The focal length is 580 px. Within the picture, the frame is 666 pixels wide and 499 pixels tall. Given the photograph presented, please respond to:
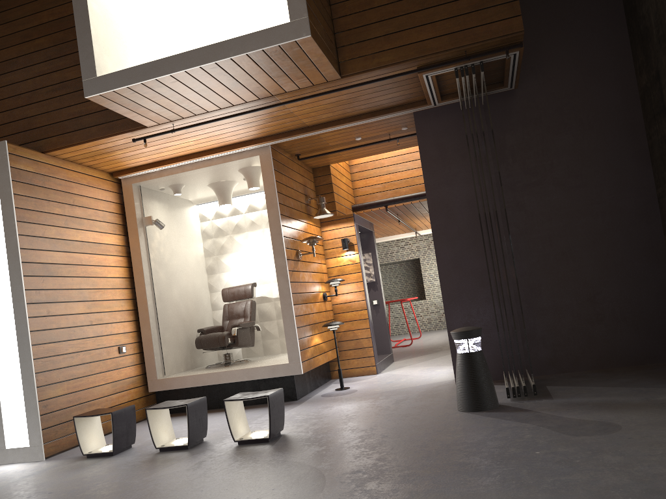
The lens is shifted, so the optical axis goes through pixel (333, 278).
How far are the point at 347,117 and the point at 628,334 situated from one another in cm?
371

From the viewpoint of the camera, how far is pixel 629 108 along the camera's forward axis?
5.87 meters

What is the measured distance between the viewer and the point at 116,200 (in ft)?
23.4

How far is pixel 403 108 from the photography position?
6158 millimetres

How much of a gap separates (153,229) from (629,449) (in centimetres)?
607

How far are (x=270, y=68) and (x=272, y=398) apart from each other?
275 centimetres

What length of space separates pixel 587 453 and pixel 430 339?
964cm

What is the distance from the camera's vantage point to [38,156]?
595 cm

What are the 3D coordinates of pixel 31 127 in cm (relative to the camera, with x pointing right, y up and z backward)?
(-318, 160, -607)

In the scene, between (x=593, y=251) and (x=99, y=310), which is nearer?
(x=593, y=251)

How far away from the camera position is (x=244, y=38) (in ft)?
14.6

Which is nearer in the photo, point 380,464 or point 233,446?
point 380,464

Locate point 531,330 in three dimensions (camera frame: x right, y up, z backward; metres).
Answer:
(2.09, -0.55, -6.09)

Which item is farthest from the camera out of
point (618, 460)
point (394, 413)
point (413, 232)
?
point (413, 232)

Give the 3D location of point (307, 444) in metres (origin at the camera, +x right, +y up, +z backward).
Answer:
(-0.20, -1.30, -4.49)

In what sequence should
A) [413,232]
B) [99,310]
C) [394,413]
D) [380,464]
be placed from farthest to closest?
[413,232] → [99,310] → [394,413] → [380,464]

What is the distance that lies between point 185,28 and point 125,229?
2.50m

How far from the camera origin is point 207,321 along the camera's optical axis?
8.54m

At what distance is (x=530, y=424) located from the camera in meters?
4.10

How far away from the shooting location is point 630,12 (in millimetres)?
5700

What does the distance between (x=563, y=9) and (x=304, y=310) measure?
435 centimetres

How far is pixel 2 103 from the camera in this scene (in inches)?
243

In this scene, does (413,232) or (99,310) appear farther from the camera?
(413,232)
